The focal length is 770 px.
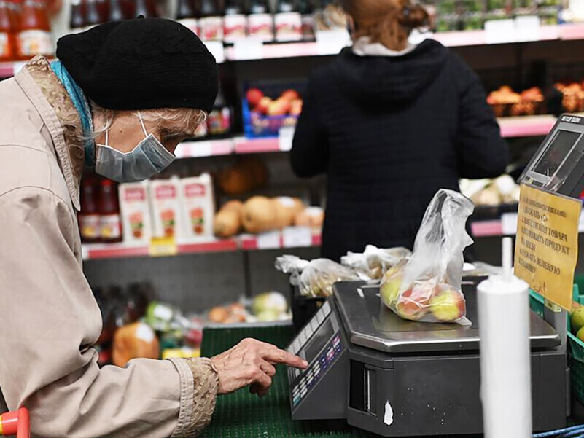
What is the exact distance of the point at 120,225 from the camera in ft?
12.0

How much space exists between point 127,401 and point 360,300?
0.52 meters

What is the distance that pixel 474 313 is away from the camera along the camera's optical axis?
143 cm

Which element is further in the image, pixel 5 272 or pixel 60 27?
pixel 60 27

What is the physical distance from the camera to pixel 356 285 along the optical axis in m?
1.66

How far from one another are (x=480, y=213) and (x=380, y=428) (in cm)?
237

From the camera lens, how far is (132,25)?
131 centimetres

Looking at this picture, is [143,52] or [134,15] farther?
[134,15]

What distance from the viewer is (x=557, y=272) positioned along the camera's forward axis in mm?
1162

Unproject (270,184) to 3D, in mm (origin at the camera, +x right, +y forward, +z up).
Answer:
(-113, 4124, 187)

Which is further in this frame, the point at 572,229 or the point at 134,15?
the point at 134,15

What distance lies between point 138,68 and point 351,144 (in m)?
1.31

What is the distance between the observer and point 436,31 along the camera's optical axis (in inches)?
137

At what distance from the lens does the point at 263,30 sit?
3478mm

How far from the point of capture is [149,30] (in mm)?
1311

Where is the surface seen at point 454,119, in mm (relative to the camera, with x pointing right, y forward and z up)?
(516, 2482, 318)

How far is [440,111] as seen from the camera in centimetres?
247

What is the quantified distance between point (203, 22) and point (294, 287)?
1.92 meters

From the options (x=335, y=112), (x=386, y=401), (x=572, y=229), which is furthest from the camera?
(x=335, y=112)

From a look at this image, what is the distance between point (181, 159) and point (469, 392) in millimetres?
3039

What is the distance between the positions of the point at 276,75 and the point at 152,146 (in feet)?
9.26

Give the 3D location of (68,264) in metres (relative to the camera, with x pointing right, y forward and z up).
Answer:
(-0.34, 1.18, -0.07)

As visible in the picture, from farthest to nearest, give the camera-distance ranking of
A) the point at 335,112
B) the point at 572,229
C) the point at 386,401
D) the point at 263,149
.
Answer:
the point at 263,149 > the point at 335,112 > the point at 386,401 > the point at 572,229
